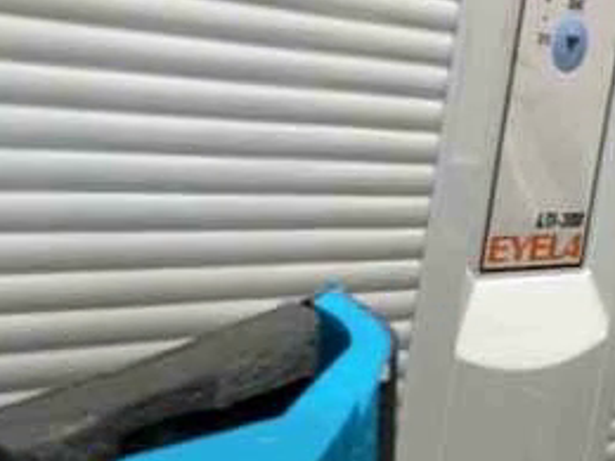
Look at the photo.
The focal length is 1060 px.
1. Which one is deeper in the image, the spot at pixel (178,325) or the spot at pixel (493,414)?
The spot at pixel (493,414).
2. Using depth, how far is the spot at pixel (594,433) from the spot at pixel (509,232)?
6.9 cm.
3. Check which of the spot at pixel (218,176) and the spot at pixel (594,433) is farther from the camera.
The spot at pixel (594,433).
